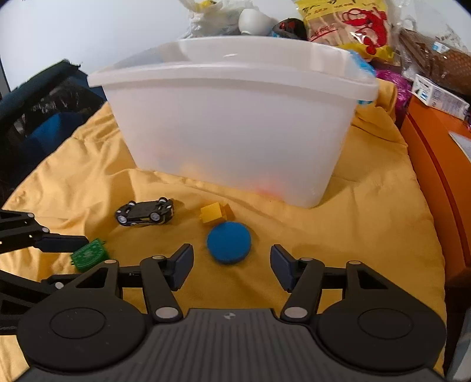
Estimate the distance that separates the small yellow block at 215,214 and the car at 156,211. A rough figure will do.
Approximately 6 centimetres
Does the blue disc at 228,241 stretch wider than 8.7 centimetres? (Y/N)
N
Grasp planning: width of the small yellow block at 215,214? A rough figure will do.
Approximately 2 centimetres
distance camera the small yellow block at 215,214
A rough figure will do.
Approximately 20 centimetres
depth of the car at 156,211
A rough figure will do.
Approximately 20 centimetres
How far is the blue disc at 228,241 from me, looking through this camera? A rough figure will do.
Approximately 19 centimetres
